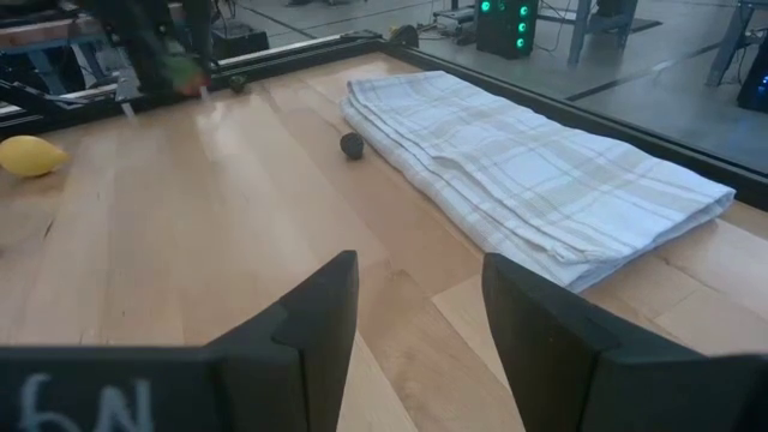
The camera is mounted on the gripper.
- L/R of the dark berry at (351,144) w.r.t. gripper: Left
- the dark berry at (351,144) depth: 390 mm
